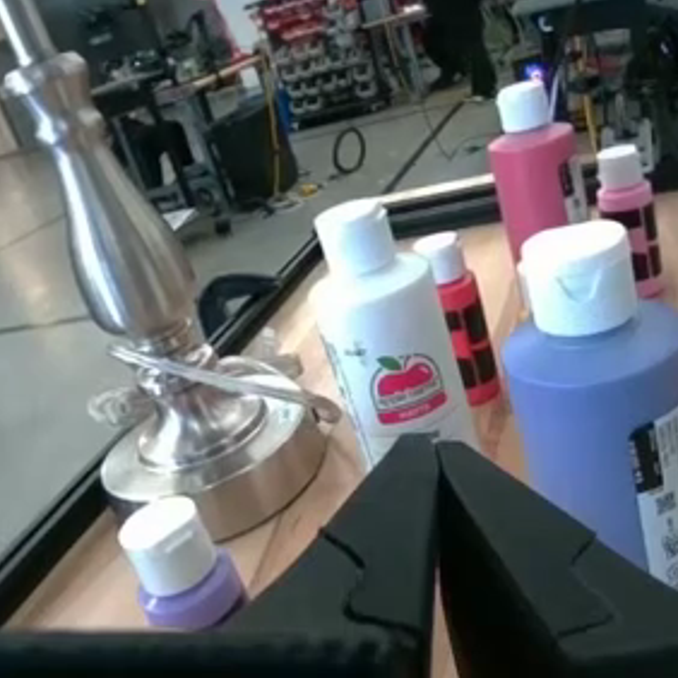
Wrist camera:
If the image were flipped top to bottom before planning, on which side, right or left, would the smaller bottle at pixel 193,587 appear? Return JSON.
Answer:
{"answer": "left"}
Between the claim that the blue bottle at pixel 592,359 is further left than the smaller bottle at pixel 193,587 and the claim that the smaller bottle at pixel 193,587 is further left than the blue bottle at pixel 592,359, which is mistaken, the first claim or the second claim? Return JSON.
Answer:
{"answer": "the first claim"}
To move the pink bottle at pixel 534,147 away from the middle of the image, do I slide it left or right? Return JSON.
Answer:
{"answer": "right"}
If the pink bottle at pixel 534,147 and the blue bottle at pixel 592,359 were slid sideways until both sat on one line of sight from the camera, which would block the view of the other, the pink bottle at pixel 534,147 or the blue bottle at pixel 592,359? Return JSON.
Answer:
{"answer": "the blue bottle"}
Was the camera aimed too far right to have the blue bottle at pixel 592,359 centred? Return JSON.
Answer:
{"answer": "no"}
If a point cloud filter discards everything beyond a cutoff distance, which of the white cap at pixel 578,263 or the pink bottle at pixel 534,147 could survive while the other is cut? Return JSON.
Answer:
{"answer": "the white cap"}
